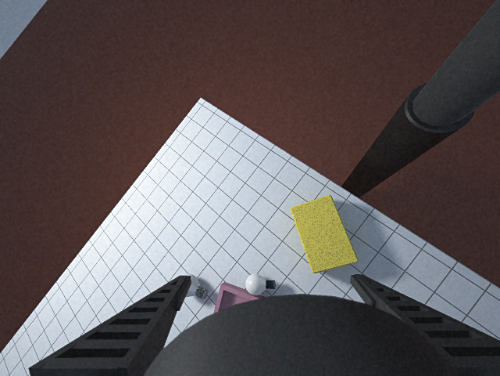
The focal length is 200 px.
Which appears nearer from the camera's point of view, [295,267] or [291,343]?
[291,343]

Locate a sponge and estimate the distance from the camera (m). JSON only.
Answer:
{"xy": [323, 235], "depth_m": 0.293}

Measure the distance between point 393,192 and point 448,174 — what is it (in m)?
0.274

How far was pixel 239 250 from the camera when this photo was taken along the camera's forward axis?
36.0cm

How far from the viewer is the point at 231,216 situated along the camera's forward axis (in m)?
0.378

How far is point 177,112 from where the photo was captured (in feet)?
5.366

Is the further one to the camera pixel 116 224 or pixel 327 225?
pixel 116 224

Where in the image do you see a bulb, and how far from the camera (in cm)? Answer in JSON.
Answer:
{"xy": [258, 284], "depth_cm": 31.1}

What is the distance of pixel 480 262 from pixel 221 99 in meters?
1.773

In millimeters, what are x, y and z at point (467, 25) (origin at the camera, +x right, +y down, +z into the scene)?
(1294, -964, 1184)

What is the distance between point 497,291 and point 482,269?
1.047 m

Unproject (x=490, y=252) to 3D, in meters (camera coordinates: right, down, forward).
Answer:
(1.130, 0.303, 0.936)

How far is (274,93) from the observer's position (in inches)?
56.37

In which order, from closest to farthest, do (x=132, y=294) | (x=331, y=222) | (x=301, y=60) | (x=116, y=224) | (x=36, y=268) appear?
(x=331, y=222)
(x=132, y=294)
(x=116, y=224)
(x=301, y=60)
(x=36, y=268)

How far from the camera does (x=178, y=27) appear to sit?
185.8 cm

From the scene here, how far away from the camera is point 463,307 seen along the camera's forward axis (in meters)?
0.264

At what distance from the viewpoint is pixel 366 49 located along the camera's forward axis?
1.318 metres

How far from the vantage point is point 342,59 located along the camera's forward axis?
135.0 cm

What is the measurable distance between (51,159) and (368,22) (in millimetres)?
2914
